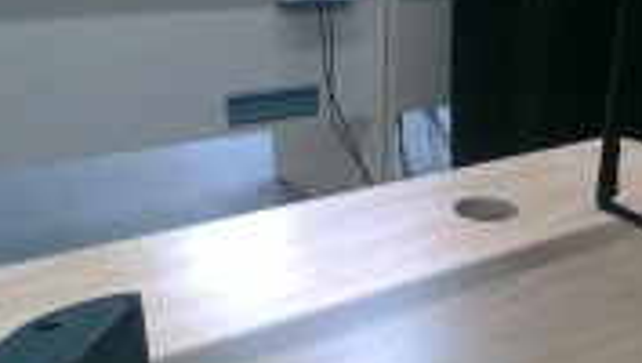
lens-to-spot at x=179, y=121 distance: 1.9 m
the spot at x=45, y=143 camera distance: 1.8 m
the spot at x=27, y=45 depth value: 1.7 m
